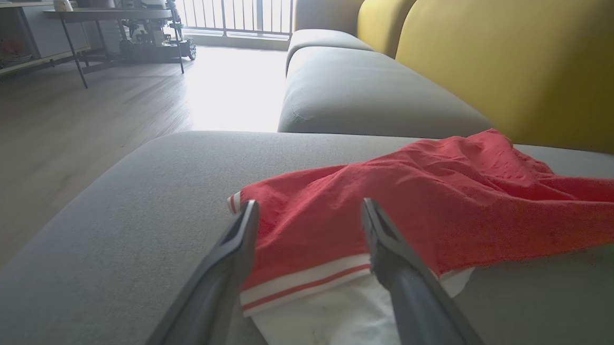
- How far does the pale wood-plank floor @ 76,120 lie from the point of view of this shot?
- 132.2 cm.
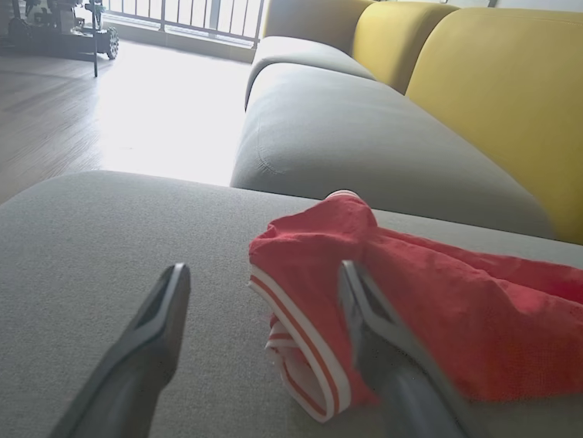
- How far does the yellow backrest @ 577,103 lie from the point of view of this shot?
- 75.7 cm.
